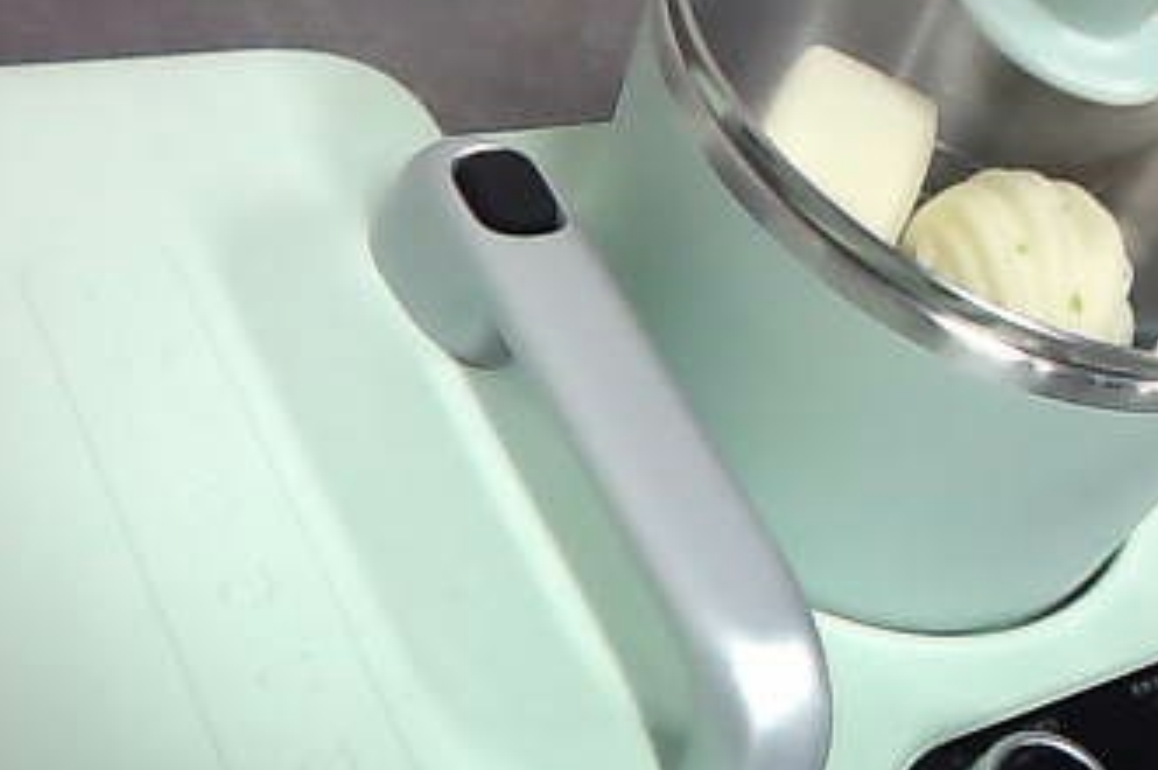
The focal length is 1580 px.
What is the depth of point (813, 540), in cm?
32.9
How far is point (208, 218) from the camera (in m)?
0.31
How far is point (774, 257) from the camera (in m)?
0.29
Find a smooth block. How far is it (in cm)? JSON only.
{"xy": [851, 134], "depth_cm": 33.7}
